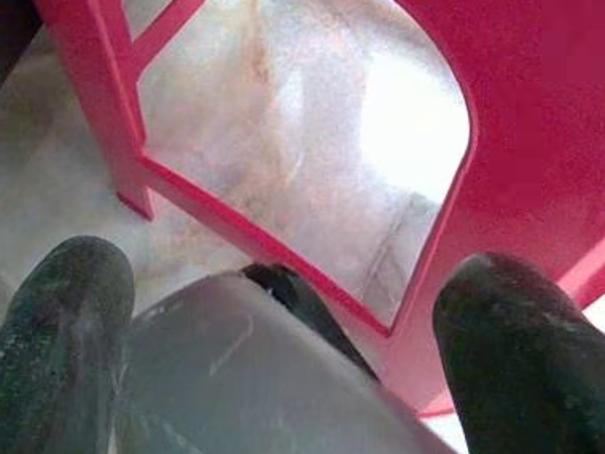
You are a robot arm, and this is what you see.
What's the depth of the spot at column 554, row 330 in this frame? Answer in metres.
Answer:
0.077m
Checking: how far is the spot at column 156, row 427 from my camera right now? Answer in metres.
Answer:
0.127m
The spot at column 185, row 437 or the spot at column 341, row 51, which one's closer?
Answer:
the spot at column 185, row 437
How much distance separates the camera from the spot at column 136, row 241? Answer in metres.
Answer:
0.605m
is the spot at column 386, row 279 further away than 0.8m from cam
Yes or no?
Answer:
no
